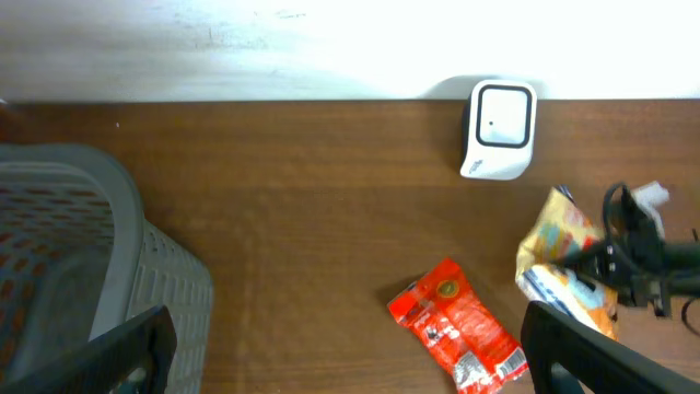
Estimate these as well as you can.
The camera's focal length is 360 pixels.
The red packet @ <435, 308>, left or right of the fingertips, and how much?
1. right 4.3 in 2. left 4.3 in
1. right 4.3 in
Looking down the gripper's axis, how far ahead of the tips is the red packet @ <435, 308>?
1. 58.0 in 2. 19.0 in 3. 33.2 in 4. 10.9 in
4. 10.9 in
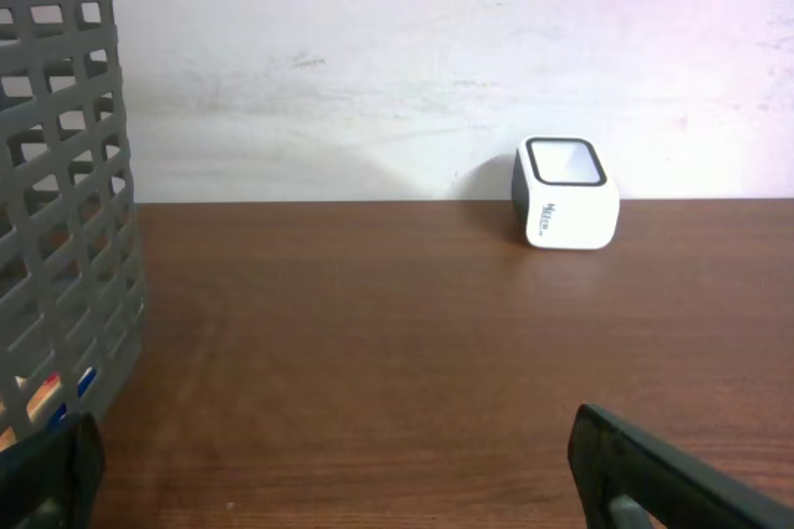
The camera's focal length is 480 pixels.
The grey basket @ <30, 291>, left or right of the fingertips, and how much?
1. right 5.6 in 2. left 5.6 in
2. left 5.6 in
Looking down the gripper's axis, how far ahead of the tips is the grey basket @ <30, 291>?
1. 24.7 in 2. 4.7 in 3. 14.2 in 4. 8.1 in
2. 4.7 in
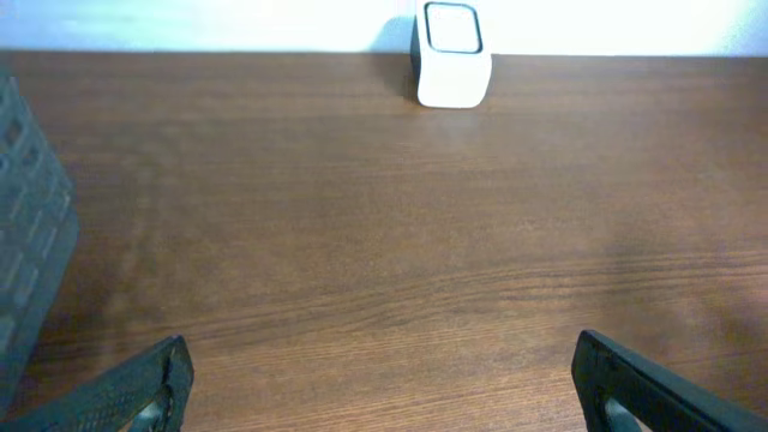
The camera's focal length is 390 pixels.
The grey basket @ <39, 220>, left or right of the fingertips, and how much?
1. left 9.7 in 2. right 9.7 in
1. left 9.7 in
Looking down the gripper's axis, how far ahead of the tips is the grey basket @ <39, 220>?
1. 4.4 in 2. 6.9 in
2. 6.9 in
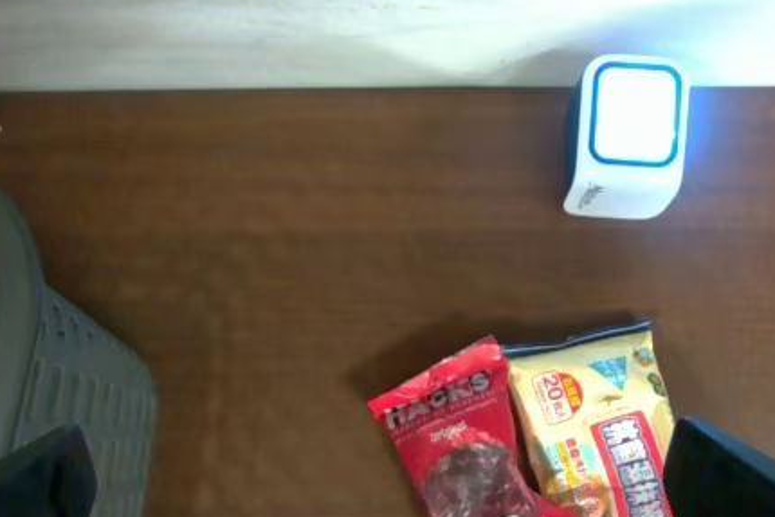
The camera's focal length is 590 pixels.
The red label @ <624, 436>, left or right of the fingertips, and how much?
1. left 7.3 in 2. right 7.3 in
2. right 7.3 in
Looking down the gripper's axis, how far ahead of the tips is the red label @ <624, 436>?
1. 5.5 in 2. 20.5 in 3. 10.6 in 4. 39.5 in
3. 10.6 in
